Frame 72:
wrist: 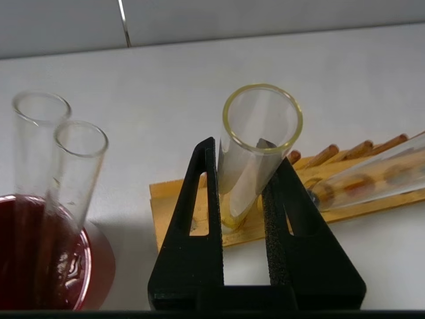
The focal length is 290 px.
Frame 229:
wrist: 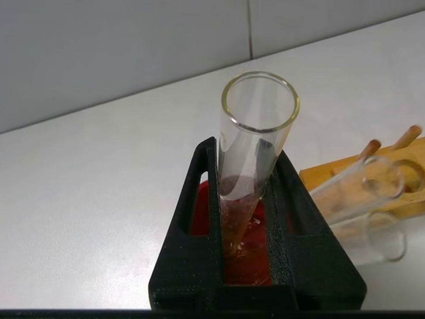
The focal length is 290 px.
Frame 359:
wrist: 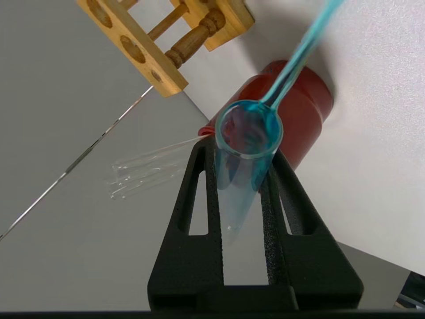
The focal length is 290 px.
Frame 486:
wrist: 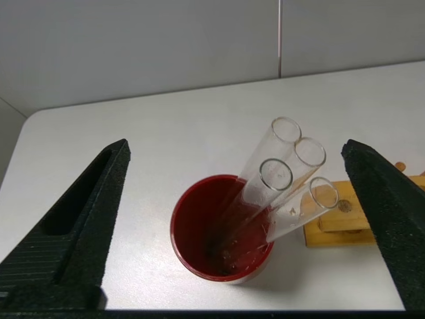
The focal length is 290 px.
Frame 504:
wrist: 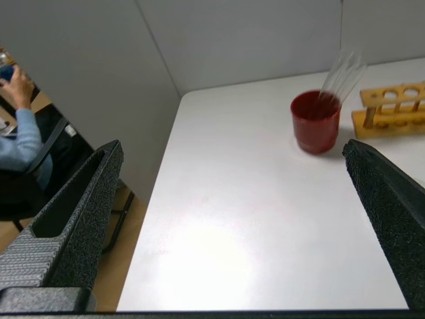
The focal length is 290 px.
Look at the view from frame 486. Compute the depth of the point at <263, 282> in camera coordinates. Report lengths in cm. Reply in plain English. The depth is 27.6 cm.
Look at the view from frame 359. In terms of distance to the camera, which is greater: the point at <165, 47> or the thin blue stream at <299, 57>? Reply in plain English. I think the point at <165, 47>.
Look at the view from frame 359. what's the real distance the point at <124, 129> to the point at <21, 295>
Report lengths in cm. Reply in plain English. Straight line: 25.5 cm.
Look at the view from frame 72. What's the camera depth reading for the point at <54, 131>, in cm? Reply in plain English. That's 26.0 cm.
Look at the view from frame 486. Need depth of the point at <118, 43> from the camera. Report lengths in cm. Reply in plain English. That's 33.4 cm.
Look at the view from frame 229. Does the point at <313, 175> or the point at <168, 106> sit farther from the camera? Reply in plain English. It's the point at <168, 106>.
